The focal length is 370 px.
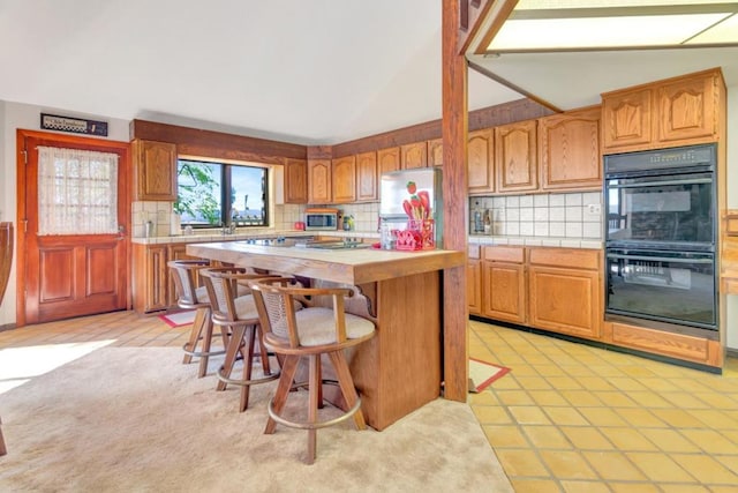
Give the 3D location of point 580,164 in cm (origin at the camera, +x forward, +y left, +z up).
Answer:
(340, -193, 75)

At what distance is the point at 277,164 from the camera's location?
5668 millimetres

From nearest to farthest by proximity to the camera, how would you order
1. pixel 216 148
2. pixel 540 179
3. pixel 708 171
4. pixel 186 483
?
pixel 186 483
pixel 708 171
pixel 540 179
pixel 216 148

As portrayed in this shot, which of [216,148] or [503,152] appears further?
[216,148]

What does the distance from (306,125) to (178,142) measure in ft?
5.66

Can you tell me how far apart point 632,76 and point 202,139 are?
4.62 metres

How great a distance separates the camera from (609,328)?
3094 millimetres

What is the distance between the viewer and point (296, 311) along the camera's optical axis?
6.97ft

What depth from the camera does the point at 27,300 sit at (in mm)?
3857

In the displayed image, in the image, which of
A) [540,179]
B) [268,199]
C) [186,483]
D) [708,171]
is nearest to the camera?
[186,483]

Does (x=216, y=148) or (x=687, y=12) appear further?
(x=216, y=148)

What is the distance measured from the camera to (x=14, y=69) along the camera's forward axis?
3383mm

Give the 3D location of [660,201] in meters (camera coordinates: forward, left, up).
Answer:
(2.83, -2.20, 0.34)

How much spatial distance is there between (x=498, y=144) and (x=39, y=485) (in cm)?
417

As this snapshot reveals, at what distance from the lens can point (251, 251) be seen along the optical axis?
2289 millimetres

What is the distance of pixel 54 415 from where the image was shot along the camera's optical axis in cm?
208

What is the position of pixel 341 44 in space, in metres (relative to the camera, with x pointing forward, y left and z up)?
(4.20, 0.31, 2.27)

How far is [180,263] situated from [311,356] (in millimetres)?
1386

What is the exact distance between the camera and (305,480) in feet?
5.07

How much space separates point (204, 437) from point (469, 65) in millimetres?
2678

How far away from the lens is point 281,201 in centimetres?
577

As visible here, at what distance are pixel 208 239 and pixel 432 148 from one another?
119 inches

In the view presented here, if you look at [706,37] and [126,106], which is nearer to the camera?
[706,37]
